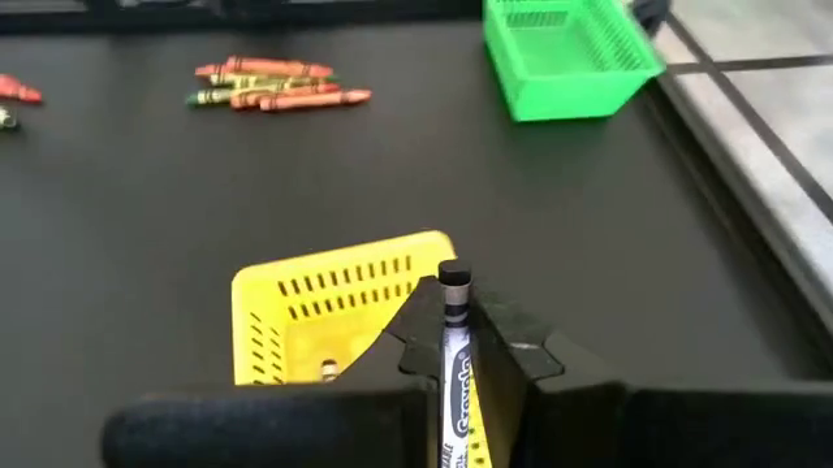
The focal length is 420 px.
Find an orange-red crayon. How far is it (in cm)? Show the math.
Location: (250, 65)
Edges: (225, 63), (332, 70)
Size in the image = sqrt((332 - 225)^2 + (70 - 63)^2) = 107 px
Real size: about 9.6 cm
Distance = focal length * real size / size in the image = 420 * 9.6 / 107 = 37.7 cm
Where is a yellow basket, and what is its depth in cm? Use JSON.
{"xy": [316, 303], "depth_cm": 24.9}
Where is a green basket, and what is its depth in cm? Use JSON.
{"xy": [577, 60], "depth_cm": 40.5}
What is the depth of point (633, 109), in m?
0.376
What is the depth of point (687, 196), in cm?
32.5
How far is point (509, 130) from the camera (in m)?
0.358
